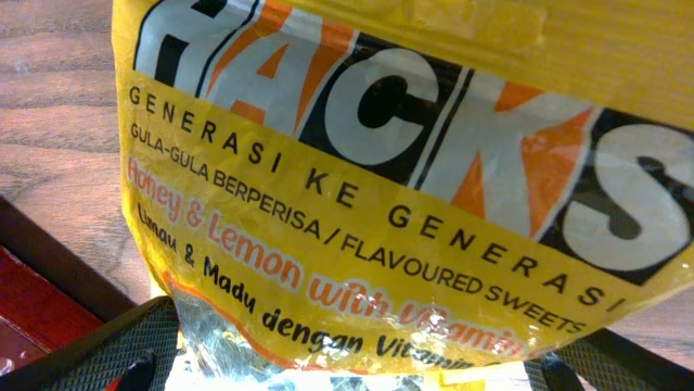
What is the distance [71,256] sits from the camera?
0.12 meters

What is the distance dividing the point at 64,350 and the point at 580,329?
9.7 centimetres

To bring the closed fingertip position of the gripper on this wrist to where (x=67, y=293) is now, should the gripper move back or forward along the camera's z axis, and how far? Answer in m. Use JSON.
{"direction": "forward", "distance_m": 0.031}

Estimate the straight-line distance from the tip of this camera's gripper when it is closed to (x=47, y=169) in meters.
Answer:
0.10

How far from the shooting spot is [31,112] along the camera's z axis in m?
0.09

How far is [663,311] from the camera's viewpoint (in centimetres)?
8.7

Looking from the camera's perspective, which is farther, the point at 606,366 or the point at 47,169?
the point at 47,169

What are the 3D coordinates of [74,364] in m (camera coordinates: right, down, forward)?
(-0.051, 0.032, 0.066)

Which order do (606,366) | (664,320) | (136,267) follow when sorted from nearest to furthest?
(606,366) < (664,320) < (136,267)

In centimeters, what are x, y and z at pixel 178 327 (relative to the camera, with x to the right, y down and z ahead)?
(-4.7, 3.8, 9.9)

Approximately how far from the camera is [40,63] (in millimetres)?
86

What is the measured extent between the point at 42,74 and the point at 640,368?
0.467 feet

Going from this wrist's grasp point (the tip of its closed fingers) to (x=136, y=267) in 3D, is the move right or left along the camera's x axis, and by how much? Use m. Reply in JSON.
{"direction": "left", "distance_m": 0.067}

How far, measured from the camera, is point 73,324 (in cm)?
12.2

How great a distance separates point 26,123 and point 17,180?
2.2 cm

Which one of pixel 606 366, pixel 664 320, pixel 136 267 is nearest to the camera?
pixel 606 366

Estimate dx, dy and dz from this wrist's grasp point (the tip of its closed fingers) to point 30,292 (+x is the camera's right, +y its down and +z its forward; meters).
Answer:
(-0.108, -0.001, 0.025)

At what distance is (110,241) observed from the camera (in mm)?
110

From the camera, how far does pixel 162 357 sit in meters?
0.09

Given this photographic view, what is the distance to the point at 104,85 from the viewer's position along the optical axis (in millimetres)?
86

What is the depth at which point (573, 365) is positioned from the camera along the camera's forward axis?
0.07 meters

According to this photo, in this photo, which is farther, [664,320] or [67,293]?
[67,293]

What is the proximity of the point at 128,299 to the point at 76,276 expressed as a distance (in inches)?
0.77

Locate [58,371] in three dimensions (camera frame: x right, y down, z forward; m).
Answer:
(-0.052, 0.032, 0.063)

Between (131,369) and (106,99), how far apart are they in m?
0.07

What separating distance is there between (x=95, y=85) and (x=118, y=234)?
4.5cm

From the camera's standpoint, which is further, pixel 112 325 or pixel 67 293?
pixel 67 293
